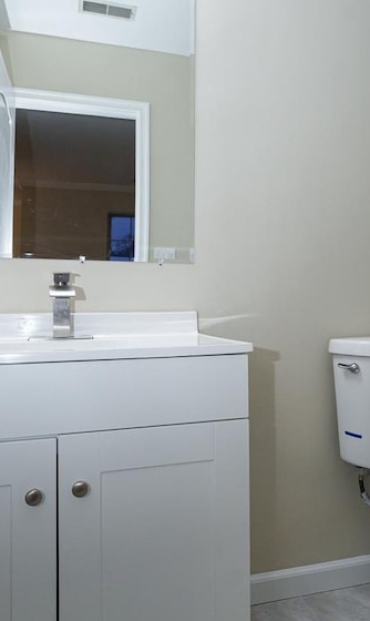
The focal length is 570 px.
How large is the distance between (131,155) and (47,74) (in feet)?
0.97

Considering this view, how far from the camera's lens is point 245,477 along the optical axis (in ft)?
4.01

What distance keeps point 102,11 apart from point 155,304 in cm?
81

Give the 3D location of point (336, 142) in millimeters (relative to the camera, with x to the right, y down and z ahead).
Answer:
(478, -530, 1741)

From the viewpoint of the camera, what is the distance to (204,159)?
1.62 metres

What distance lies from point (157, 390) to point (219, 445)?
0.18 m

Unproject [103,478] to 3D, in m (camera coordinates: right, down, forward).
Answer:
(-0.15, 0.32, 1.13)

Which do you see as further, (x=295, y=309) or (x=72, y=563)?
(x=295, y=309)

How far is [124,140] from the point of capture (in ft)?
5.16

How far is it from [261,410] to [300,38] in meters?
1.14

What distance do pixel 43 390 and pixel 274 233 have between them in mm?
882

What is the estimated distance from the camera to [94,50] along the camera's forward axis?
1.54m

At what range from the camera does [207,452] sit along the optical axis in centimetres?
119

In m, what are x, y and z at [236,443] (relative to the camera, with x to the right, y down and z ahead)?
(0.11, 0.28, 1.21)

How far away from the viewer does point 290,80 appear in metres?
1.69

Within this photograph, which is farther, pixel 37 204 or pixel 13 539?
pixel 37 204

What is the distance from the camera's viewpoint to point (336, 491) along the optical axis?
1.78 m

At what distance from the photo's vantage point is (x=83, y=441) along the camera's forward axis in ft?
3.65

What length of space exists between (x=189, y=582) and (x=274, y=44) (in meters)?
1.45

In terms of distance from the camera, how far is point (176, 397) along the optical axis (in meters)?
1.17

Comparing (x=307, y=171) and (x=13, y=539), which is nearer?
(x=13, y=539)
